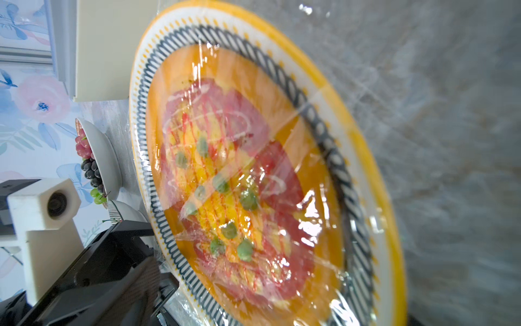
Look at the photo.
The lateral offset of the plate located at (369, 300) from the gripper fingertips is 0.044 metres right.
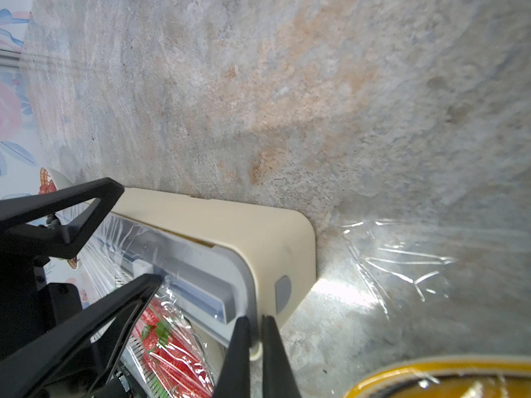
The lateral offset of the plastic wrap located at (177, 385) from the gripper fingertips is 0.092 metres left.
